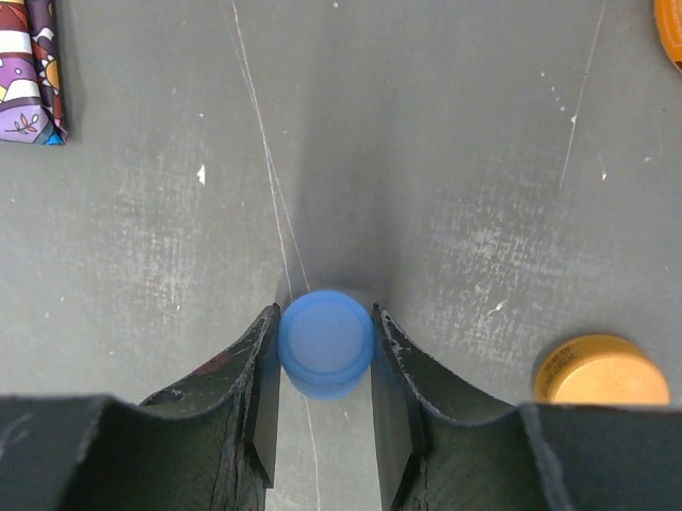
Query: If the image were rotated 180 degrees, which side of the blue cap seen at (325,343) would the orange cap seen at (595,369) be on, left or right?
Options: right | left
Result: left
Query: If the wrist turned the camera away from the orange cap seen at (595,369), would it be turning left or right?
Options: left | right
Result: left
